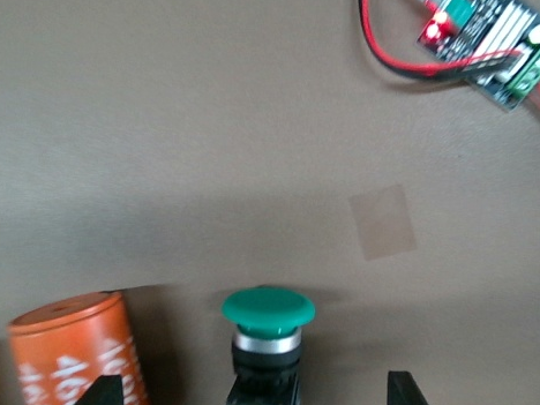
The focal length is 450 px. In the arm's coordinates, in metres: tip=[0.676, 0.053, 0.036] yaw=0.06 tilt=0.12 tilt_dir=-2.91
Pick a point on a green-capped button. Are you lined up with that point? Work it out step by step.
Green-capped button: pixel (265, 325)
Going straight down, the gripper lands at: (264, 366)
Offset right in the picture: about 0.001 m
Offset up in the picture: about 0.016 m
Picture right, in the arm's axes = (cos(yaw), sin(yaw)) = (cos(0.06), sin(0.06)) = (0.998, 0.060)
Picture up, in the arm's axes = (-sin(yaw), cos(yaw)) = (-0.060, 0.998)
Move = offset right * picture right + offset up * picture up = 0.001 * (0.998, 0.060) + 0.016 * (-0.060, 0.998) = (0.000, 0.016) m
Goal = tip + move = (0.676, 0.053) + (0.000, 0.016) = (0.676, 0.069) m
Distance to move = sqrt(0.000^2 + 0.016^2) = 0.016 m
Lined up (within 0.02 m)? 0.016 < 0.02, so yes
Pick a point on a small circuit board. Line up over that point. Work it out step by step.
Small circuit board: pixel (487, 34)
Going straight down, the gripper lands at: (264, 366)
Offset right in the picture: about 0.089 m
Offset up in the picture: about 0.130 m
Picture right, in the arm's axes = (cos(yaw), sin(yaw)) = (cos(0.06), sin(0.06)) = (0.998, 0.060)
Picture up, in the arm's axes = (-sin(yaw), cos(yaw)) = (-0.060, 0.998)
Move = offset right * picture right + offset up * picture up = 0.089 * (0.998, 0.060) + 0.130 * (-0.060, 0.998) = (0.081, 0.135) m
Goal = tip + move = (0.676, 0.053) + (0.081, 0.135) = (0.757, 0.188) m
Distance to move = sqrt(0.081^2 + 0.135^2) = 0.157 m
Already lined up (within 0.02 m)? 0.157 >= 0.02, so no
